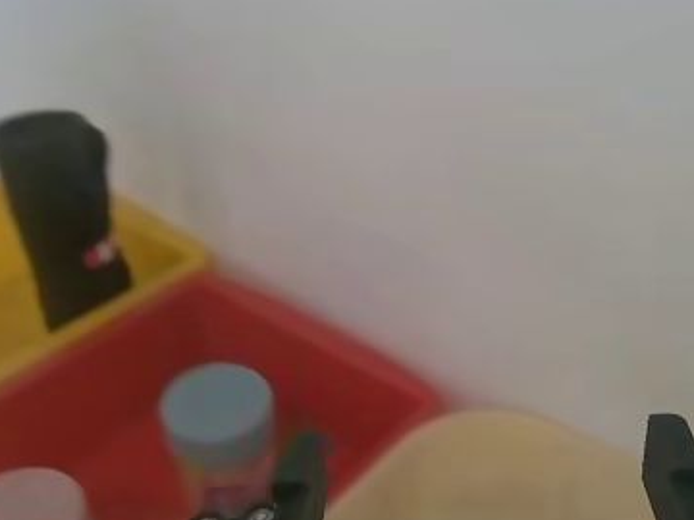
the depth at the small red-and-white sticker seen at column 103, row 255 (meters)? approximately 0.43m
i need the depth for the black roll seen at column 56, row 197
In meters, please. approximately 0.40m
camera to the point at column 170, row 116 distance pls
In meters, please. approximately 0.46m
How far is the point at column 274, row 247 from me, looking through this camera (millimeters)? approximately 443mm
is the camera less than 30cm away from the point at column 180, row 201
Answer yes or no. no
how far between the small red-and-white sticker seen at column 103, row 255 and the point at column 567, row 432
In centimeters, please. approximately 26cm
